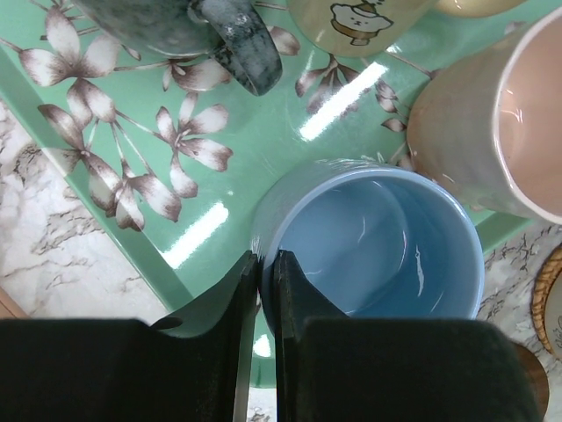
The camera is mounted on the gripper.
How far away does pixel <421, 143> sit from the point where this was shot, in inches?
It's 7.5 in away.
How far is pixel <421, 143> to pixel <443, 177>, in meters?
Estimated: 0.023 m.
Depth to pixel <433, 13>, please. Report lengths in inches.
The depth is 8.2 in.
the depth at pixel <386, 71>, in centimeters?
Roughly 21.0 cm.
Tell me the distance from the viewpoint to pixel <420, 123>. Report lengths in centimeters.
19.0 cm from the camera.
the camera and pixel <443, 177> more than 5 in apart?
Yep
